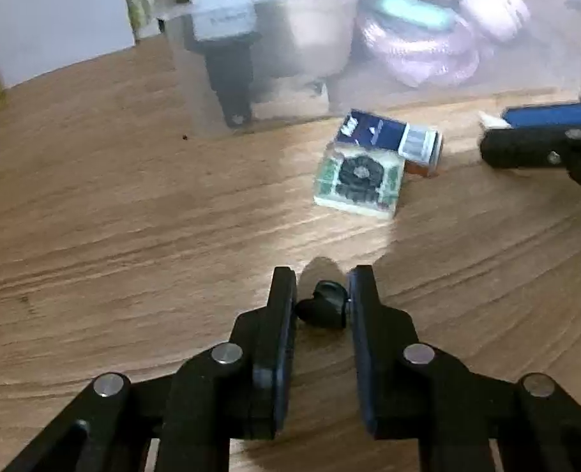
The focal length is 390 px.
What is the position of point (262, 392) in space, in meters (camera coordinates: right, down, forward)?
(-0.006, 0.033, 0.077)

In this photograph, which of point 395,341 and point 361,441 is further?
point 361,441

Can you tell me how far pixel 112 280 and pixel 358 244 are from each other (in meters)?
0.101

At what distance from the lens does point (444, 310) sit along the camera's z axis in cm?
13.5

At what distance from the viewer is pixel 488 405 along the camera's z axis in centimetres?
6.9

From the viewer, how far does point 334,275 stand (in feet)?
0.481

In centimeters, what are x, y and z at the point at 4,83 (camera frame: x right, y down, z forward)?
(-23.7, -11.1, 23.8)

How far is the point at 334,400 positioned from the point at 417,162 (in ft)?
0.355

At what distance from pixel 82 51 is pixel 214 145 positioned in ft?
0.540

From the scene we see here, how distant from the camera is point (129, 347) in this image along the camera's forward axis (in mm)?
133

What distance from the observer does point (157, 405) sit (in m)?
0.076

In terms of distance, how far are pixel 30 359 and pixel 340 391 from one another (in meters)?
0.120

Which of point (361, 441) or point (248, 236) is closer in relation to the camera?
point (361, 441)

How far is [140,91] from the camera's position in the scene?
8.73 inches

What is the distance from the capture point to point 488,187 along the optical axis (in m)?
0.165

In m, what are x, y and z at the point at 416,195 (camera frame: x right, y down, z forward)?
(0.055, -0.017, 0.165)

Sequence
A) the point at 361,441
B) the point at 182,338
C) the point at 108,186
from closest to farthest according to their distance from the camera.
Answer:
the point at 361,441, the point at 182,338, the point at 108,186

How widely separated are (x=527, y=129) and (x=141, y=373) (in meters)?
0.177

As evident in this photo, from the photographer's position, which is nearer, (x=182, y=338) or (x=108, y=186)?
(x=182, y=338)

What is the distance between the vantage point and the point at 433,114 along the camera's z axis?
0.196 m

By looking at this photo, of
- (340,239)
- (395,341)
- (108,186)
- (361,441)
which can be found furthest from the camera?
(108,186)

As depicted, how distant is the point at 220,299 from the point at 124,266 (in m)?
0.045

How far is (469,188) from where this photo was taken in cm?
16.6
